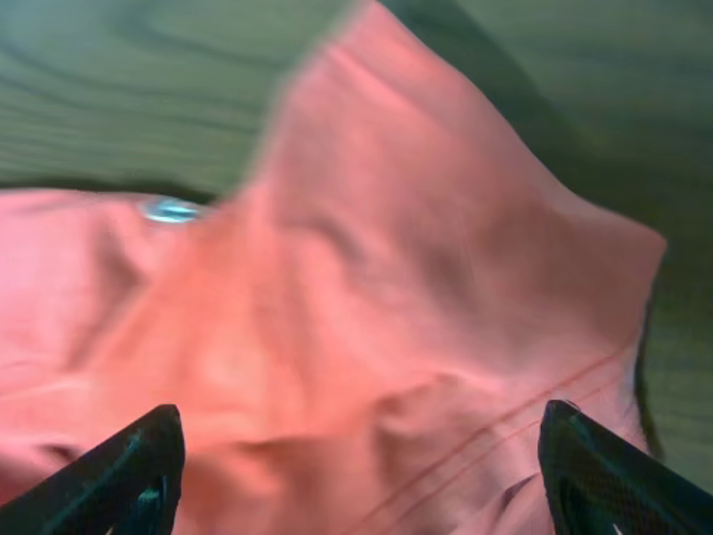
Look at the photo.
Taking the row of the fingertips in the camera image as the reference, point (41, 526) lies below it.
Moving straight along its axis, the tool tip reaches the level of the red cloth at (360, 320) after 6.9 cm.
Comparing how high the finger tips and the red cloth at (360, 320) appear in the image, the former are lower.
